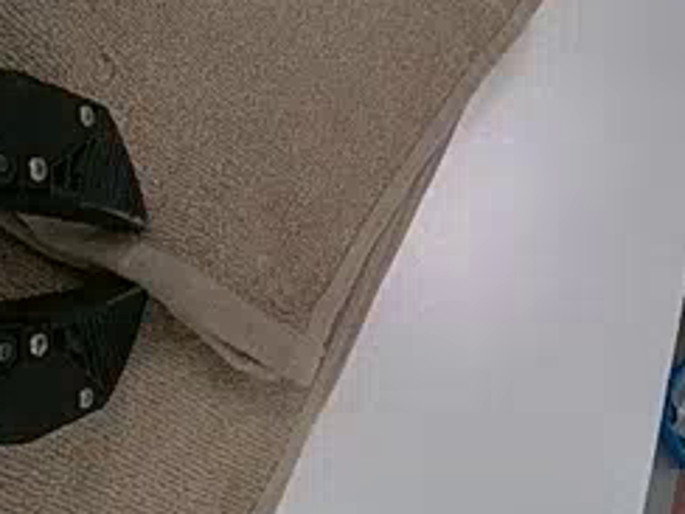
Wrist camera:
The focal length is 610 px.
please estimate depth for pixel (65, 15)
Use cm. About 19.6 centimeters.
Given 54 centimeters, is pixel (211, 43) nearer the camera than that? Yes.
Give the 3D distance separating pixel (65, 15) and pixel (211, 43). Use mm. About 50 millimeters.
